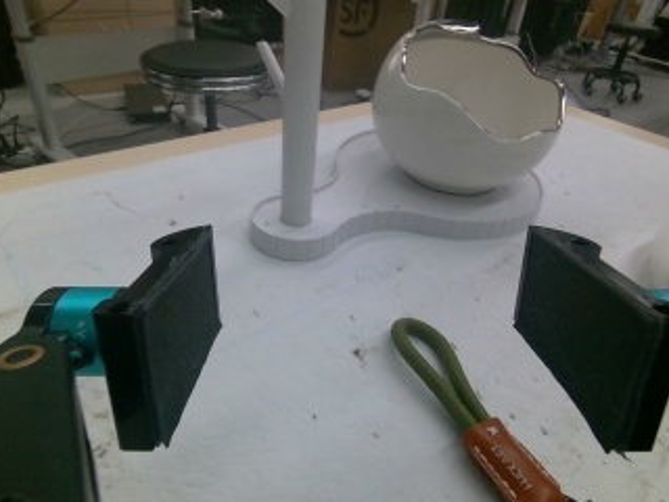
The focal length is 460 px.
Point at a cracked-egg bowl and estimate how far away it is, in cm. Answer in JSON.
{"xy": [465, 116], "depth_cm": 27.9}
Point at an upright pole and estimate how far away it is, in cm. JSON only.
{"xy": [302, 103], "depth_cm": 24.5}
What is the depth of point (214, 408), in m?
0.192
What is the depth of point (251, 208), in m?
0.326
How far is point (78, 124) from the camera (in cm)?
195.4
